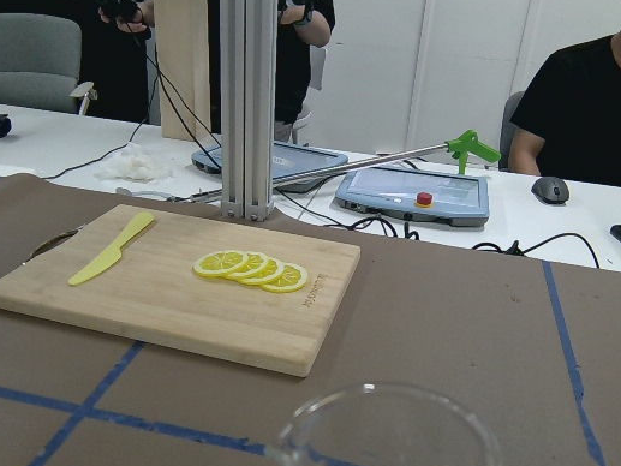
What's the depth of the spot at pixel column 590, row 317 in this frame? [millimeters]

~596 mm

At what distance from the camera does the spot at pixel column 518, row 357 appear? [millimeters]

~525 mm

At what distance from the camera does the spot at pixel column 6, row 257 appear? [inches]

~25.4 in

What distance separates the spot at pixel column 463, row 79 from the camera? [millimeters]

~2455 mm

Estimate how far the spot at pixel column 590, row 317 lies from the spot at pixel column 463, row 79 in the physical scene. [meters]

~2.047 m

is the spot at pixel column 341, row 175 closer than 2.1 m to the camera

yes

